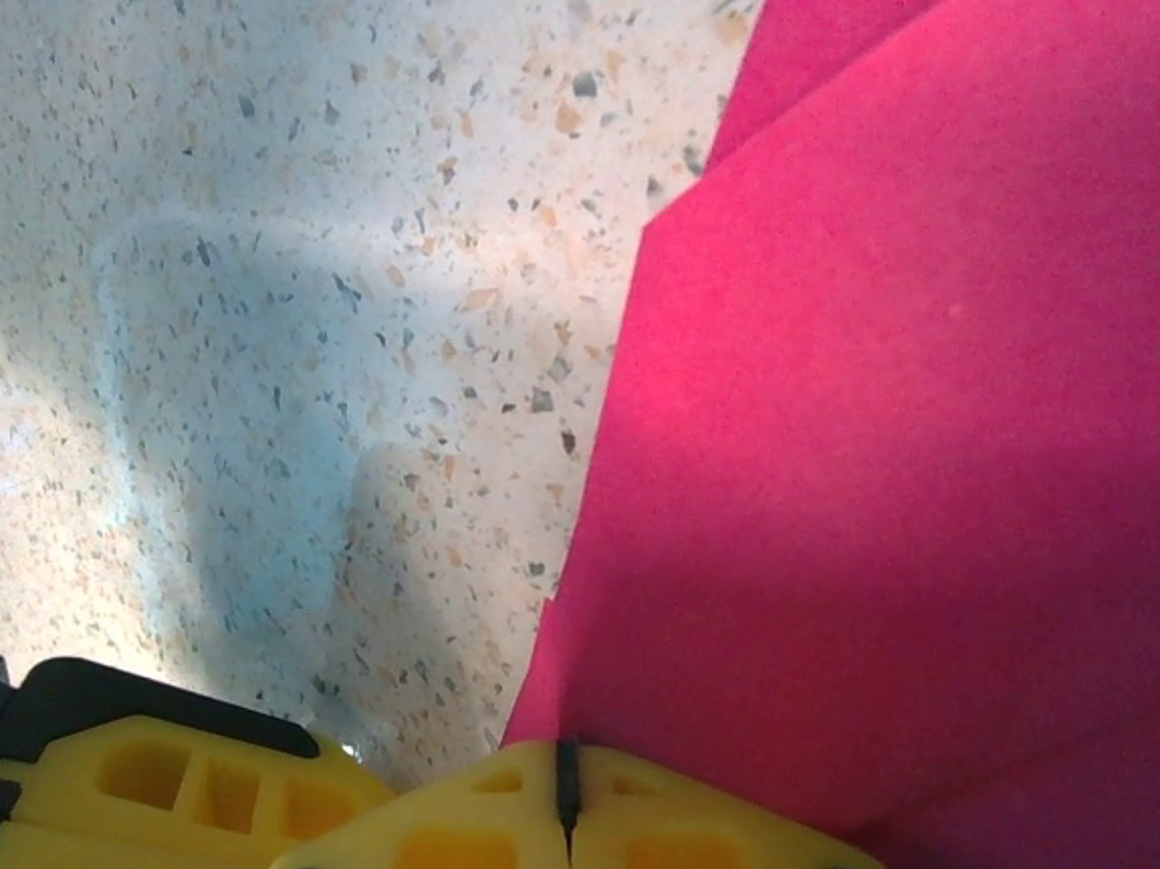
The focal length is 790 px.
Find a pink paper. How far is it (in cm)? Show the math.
Pixel: (888, 555)
Edges: (857, 61), (857, 835)
Size in pixels = 835 - 61 = 774 px
True size ~ 6.3 cm
Distance from the camera = focal length * true size / size in pixels = 790 * 6.3 / 774 = 6.4 cm
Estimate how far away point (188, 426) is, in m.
0.146
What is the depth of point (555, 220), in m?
0.081
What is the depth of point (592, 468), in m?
0.080
